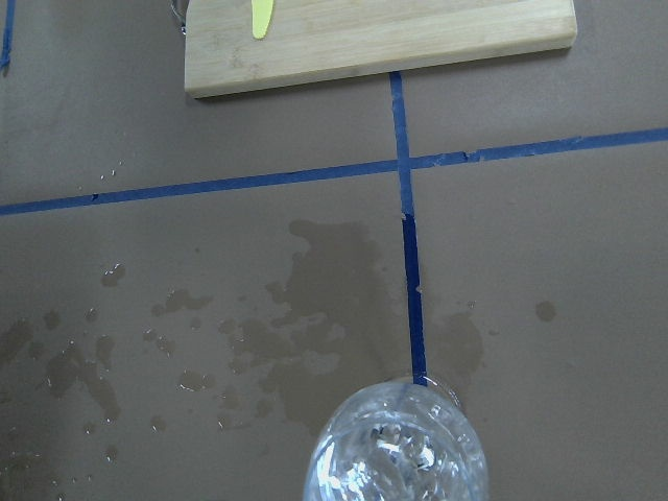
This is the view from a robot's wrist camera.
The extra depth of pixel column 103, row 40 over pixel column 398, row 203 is 8.8 centimetres.
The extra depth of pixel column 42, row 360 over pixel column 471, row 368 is 7.0 centimetres.
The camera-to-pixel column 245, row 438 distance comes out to 38.1 centimetres.
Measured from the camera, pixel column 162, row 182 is 43.8 centimetres away.
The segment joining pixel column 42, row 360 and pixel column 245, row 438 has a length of 20.3 centimetres.
